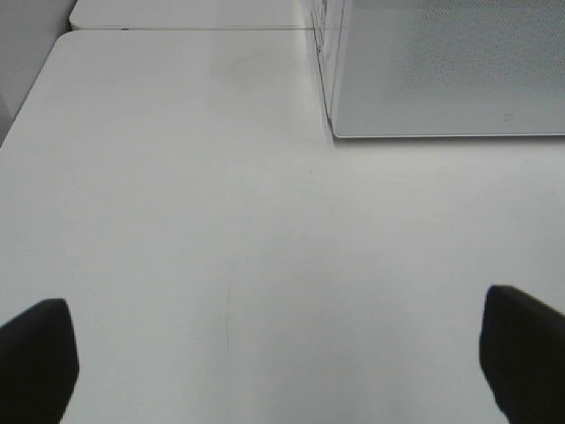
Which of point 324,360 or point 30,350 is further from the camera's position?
point 324,360

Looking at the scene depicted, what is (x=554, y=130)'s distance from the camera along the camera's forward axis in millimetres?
529

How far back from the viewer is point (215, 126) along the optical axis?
21.64 inches

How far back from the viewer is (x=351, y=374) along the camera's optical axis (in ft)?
1.22

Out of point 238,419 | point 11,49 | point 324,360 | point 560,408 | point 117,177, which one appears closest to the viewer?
point 560,408

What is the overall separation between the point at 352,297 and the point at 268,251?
82 millimetres

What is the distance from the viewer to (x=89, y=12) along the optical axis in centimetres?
70.6

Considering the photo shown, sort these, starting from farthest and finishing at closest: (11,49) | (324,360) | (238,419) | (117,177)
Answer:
(11,49)
(117,177)
(324,360)
(238,419)

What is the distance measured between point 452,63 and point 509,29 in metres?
0.05

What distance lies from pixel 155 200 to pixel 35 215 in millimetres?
110

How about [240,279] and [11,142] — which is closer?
[240,279]

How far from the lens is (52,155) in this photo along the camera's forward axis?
0.52 metres

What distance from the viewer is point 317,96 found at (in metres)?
0.59

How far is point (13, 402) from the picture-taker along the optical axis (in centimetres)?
9.5

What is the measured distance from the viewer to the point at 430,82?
18.55 inches

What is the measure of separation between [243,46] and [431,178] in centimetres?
31.3

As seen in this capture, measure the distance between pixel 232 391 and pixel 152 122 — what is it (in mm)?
316

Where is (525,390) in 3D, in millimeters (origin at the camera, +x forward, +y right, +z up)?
(105, 49, -36)

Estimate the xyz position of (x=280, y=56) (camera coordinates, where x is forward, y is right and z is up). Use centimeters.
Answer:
(64.1, -0.2, 20.1)

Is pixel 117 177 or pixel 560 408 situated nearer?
pixel 560 408

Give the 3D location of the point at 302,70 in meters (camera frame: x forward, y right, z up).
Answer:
(0.622, 0.025, 0.177)

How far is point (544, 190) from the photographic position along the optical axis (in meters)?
0.49

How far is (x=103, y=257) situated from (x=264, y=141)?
0.20 m
